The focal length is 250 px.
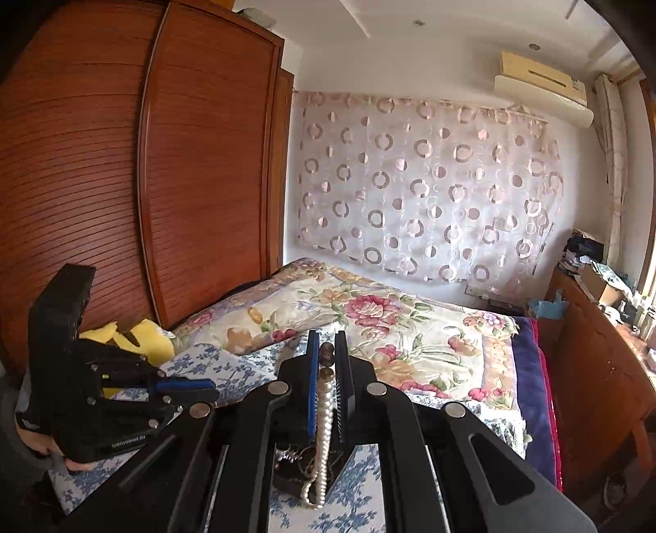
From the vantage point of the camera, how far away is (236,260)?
4.064 ft

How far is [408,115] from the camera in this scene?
1612 mm

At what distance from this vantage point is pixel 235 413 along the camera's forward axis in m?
0.07

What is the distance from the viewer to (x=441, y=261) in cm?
190.4

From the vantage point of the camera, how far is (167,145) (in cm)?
70.0

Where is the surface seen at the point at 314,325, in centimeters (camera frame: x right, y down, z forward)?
(-5.1, 20.5, 105.2)

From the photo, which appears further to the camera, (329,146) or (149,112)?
(329,146)

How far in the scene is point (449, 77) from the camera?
1.35 metres

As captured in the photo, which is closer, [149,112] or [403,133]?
[149,112]

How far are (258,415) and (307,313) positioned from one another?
107.8cm

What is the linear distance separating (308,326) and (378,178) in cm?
141.4

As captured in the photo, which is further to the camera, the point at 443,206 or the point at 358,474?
the point at 443,206

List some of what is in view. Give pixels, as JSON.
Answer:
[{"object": "pearl necklace", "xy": [324, 414]}]

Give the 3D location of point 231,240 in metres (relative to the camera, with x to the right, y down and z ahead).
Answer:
(-0.469, -0.179, 1.178)

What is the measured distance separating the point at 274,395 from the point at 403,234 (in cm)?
203.9

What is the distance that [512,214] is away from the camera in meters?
1.49

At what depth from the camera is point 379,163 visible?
1.86 m

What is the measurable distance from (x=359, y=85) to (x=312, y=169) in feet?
2.94
